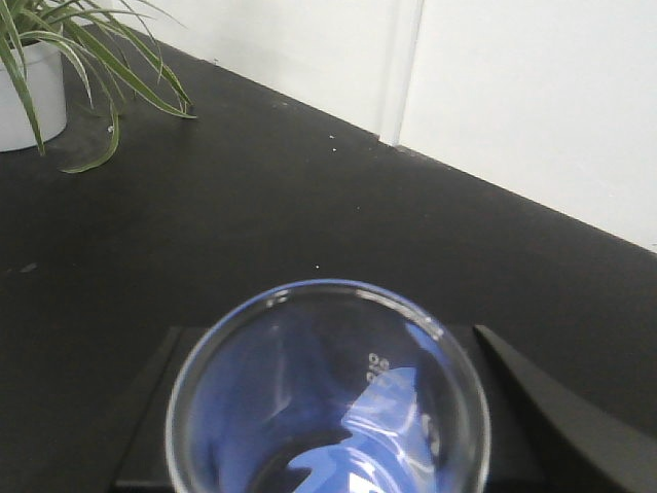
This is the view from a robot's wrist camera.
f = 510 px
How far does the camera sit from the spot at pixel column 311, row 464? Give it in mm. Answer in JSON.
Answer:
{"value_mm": 115}
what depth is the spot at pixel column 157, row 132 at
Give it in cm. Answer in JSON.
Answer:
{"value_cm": 72.6}
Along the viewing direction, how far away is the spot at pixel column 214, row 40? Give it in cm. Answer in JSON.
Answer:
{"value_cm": 92.3}
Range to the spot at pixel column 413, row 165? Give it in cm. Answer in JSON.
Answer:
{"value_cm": 71.4}
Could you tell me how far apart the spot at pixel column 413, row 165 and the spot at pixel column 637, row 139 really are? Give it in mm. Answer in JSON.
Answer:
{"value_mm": 268}
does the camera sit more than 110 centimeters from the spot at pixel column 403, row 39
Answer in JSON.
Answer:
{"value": false}
